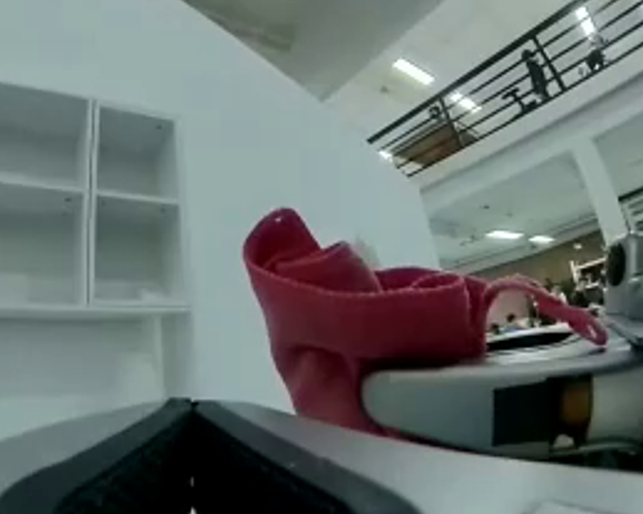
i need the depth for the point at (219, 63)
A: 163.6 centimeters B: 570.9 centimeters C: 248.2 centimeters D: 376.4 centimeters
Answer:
A
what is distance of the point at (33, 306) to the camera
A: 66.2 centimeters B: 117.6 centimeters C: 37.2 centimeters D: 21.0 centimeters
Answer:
A
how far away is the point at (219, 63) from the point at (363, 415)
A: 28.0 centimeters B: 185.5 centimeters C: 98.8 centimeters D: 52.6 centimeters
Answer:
B
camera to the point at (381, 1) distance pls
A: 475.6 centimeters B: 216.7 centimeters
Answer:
A
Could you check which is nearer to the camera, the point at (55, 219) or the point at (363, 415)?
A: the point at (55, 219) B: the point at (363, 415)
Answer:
B
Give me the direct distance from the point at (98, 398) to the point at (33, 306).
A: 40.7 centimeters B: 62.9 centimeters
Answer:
A
